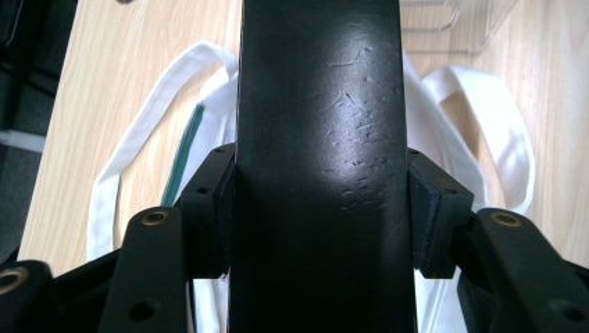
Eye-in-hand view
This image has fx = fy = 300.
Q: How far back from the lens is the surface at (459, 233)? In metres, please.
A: Roughly 0.076 metres.
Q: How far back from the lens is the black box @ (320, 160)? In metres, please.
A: Roughly 0.090 metres.
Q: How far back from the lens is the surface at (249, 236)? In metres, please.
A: Roughly 0.087 metres.
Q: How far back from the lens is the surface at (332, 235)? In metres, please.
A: Roughly 0.086 metres.
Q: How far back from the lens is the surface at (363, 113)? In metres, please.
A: Roughly 0.091 metres.
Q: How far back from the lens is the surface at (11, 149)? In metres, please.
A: Roughly 1.320 metres.
